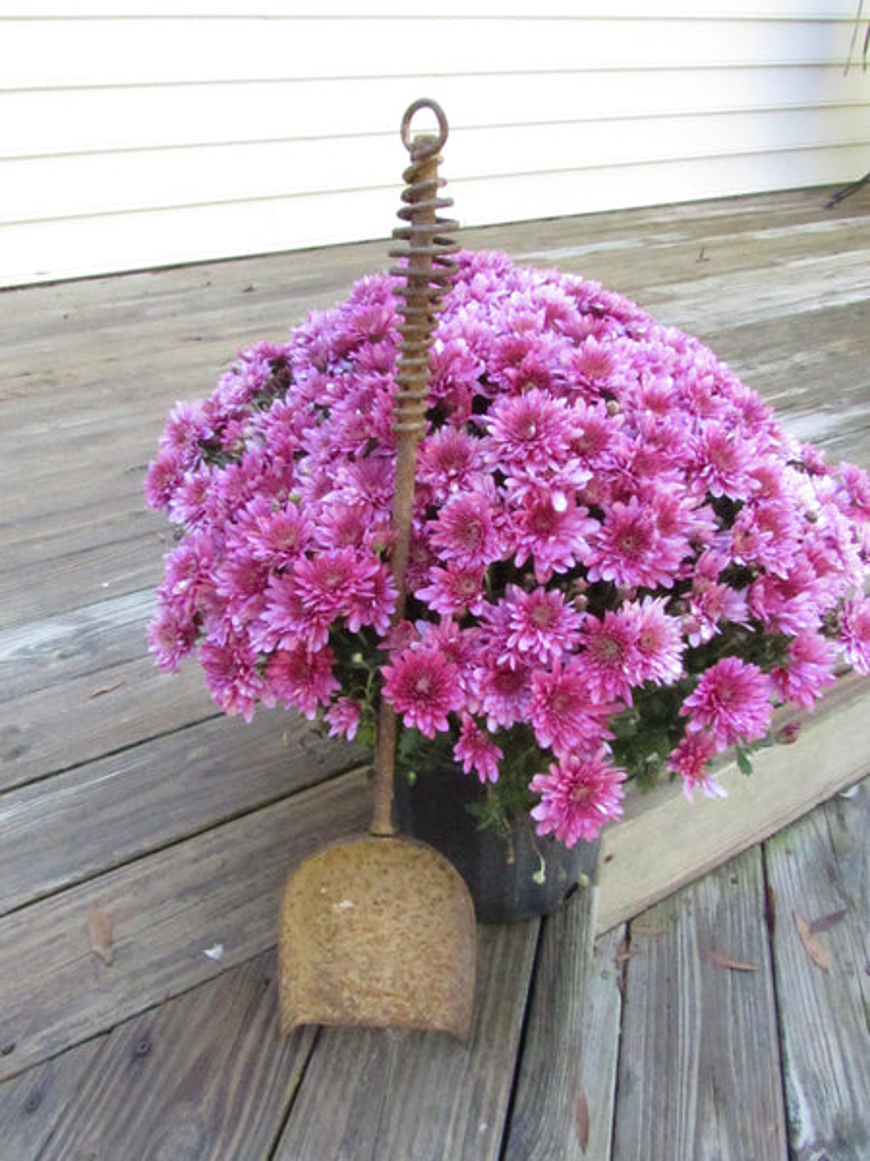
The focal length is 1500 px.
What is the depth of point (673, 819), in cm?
116.2
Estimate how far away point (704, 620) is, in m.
0.864
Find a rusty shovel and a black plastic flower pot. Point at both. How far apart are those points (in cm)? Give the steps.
Rusty shovel: at (381, 875), depth ~ 98.2 cm
Black plastic flower pot: at (490, 850), depth ~ 102.1 cm
Difference across the image ~ 7.3 cm
Depth difference = 102.1 - 98.2 = 3.9 cm
Distance = sqrt(difference across the image**2 + depth difference**2) = sqrt(7.3**2 + 3.9**2) = 8.3 cm
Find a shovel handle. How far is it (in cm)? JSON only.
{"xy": [410, 386], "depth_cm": 85.7}
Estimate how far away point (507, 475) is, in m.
0.878
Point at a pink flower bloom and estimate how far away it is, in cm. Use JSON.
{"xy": [635, 548], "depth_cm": 86.2}
